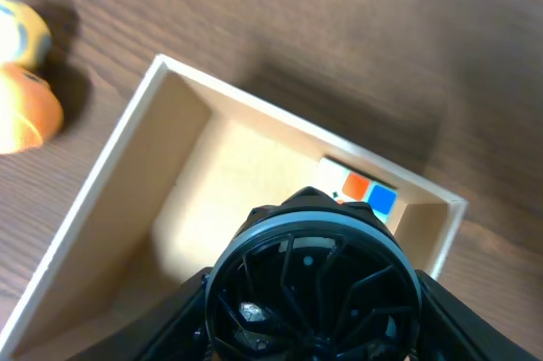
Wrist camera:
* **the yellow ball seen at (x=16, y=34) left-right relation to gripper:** left
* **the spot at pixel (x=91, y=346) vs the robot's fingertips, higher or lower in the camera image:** lower
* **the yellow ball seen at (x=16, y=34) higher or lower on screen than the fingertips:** higher
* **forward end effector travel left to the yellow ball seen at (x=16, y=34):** 19.1 centimetres
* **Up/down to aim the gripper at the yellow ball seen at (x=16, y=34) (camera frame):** up
